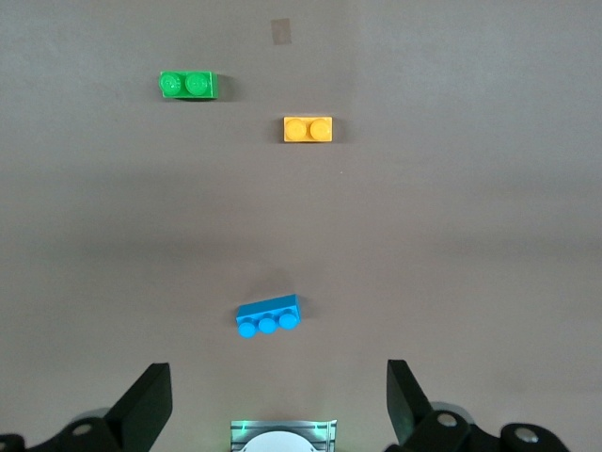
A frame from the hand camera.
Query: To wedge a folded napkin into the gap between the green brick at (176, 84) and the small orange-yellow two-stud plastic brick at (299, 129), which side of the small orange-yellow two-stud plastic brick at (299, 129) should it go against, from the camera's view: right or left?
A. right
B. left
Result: B.
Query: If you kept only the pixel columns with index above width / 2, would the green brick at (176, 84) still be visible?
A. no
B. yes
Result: A.
